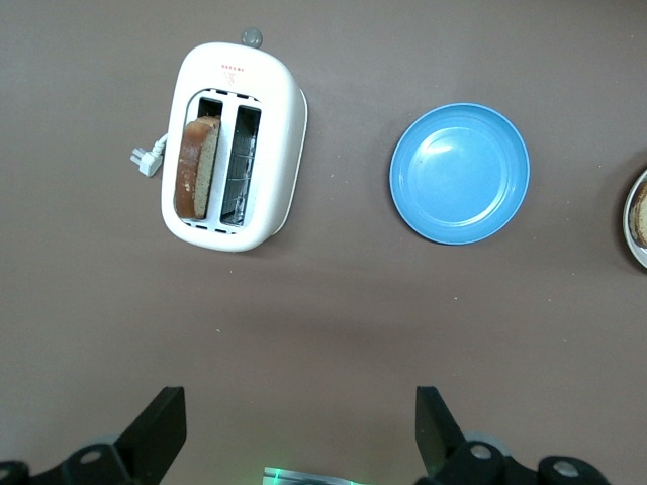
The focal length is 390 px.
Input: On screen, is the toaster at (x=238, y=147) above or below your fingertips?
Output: above
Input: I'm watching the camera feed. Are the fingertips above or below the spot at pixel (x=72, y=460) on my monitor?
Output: above
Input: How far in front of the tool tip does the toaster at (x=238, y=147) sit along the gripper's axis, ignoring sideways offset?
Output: 29.1 cm
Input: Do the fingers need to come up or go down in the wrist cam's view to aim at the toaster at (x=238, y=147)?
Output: up
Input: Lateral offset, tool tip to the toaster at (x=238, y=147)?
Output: left by 9.0 cm
